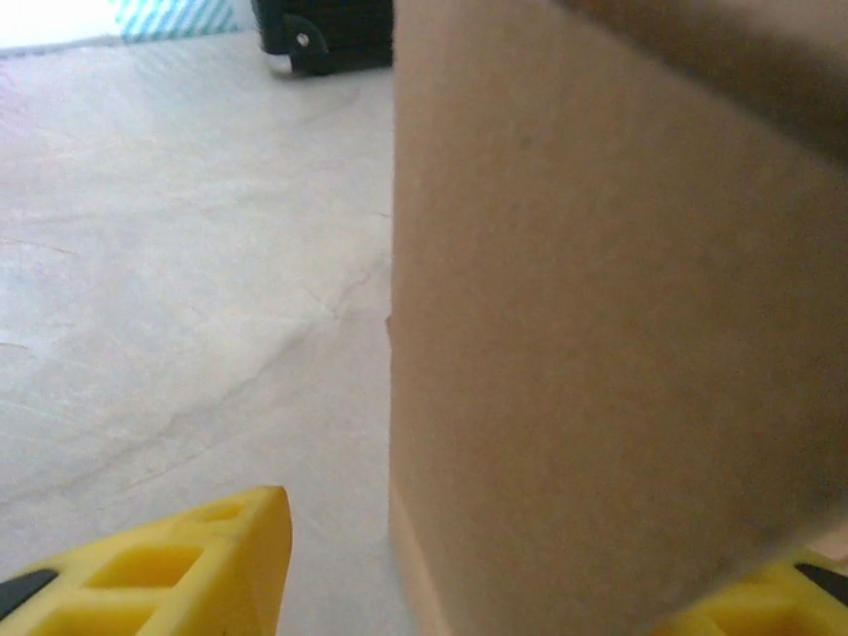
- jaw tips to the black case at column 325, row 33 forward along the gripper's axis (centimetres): 30.5
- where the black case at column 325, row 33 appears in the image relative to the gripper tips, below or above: above
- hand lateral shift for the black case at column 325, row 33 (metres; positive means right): -0.058
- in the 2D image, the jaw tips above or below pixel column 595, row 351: below
